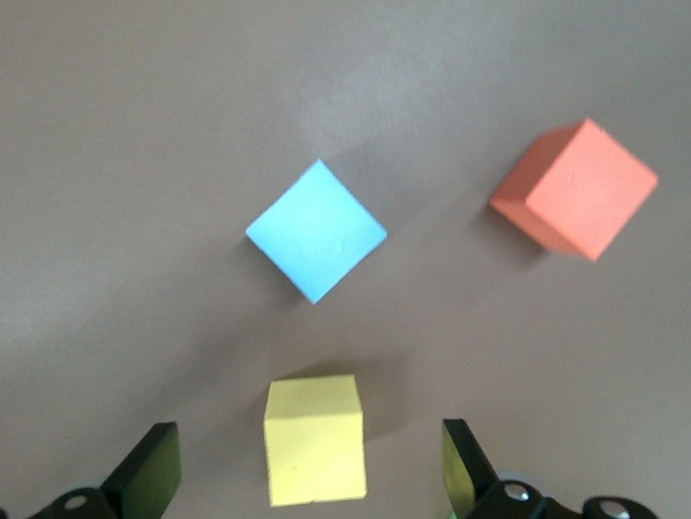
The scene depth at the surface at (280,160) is 12.2 inches.
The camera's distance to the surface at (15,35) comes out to 11.2 inches.
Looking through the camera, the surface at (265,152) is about 12.1 inches away.
